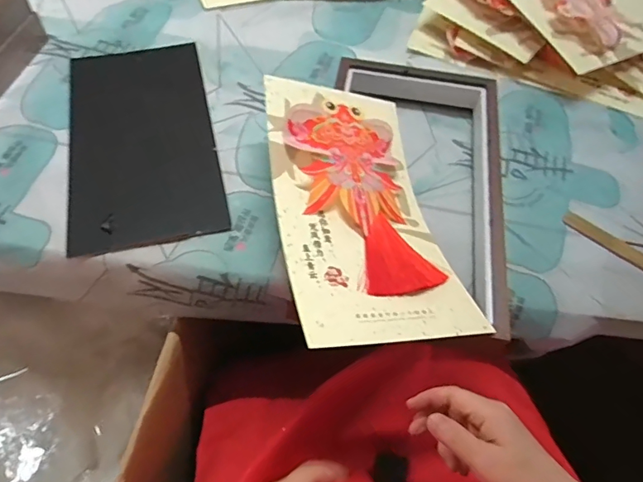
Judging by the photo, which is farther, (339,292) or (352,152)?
(352,152)

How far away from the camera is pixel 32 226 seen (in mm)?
509

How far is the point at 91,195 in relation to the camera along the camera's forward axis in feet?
1.748

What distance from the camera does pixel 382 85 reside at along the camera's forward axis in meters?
0.620

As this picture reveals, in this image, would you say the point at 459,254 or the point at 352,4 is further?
the point at 352,4

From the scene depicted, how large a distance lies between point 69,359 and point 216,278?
35.5 centimetres

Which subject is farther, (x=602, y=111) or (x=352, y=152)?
(x=602, y=111)

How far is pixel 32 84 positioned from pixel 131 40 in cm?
14.9

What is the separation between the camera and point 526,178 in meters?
0.582

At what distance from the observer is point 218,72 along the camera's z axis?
65.4 cm

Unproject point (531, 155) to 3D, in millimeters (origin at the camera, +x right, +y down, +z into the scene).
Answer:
(263, -107, 604)

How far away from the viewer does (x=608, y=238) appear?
21.37 inches

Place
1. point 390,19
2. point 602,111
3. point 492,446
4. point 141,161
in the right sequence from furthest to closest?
point 390,19
point 602,111
point 141,161
point 492,446

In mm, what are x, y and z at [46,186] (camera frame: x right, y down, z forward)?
(-313, -62, 540)

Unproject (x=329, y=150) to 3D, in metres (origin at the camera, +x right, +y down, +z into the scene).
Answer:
(0.009, -0.096, 0.507)

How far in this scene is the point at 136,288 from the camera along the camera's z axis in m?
0.508

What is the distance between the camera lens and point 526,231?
0.537 m

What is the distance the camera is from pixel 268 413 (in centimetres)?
56.0

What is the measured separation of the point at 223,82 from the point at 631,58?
565 mm

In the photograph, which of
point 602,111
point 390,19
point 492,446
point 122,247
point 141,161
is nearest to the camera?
point 492,446

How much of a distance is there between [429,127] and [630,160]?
0.883 ft

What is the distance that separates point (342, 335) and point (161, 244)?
23.4 cm

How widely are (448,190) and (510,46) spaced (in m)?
0.257
